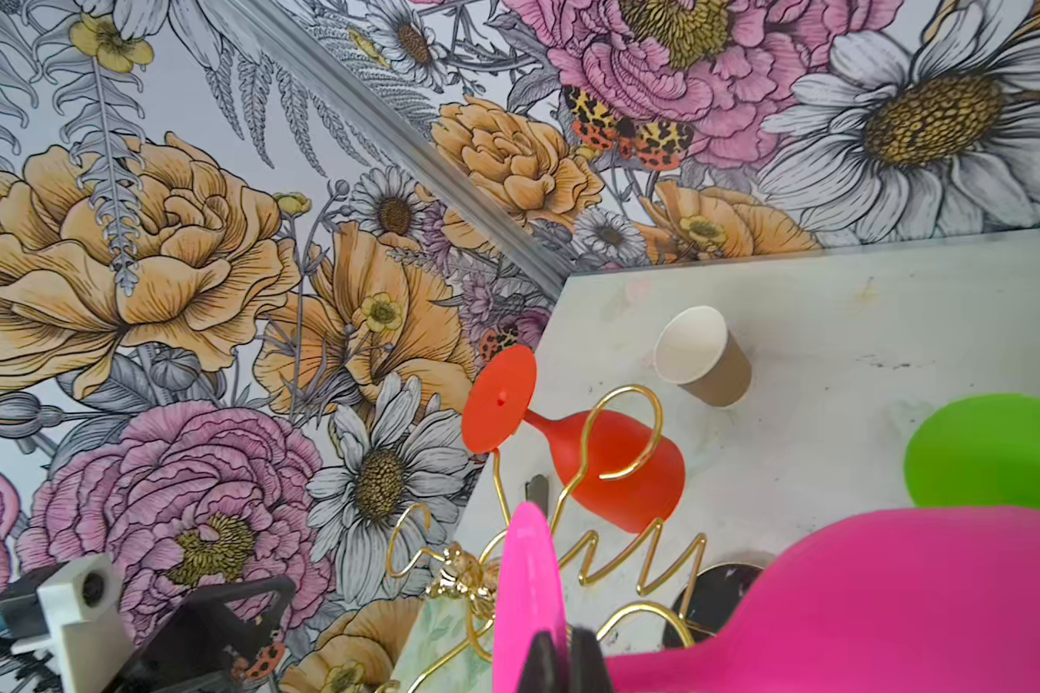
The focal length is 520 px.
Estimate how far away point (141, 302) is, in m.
0.623
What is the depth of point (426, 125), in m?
0.767
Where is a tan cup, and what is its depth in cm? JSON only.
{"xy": [704, 364], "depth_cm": 53.2}
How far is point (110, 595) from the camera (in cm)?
33.9
